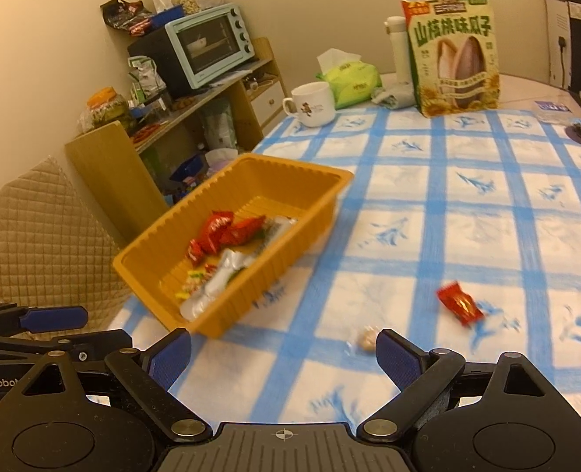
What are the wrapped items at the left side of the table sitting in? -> An orange-yellow bin
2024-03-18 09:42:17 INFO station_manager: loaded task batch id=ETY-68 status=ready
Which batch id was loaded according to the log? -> ETY-68
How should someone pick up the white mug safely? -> By its handle, keeping it upright
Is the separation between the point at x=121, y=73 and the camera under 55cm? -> No.
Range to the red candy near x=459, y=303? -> About 26.5cm.
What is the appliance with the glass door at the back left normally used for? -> Heating or cooking food
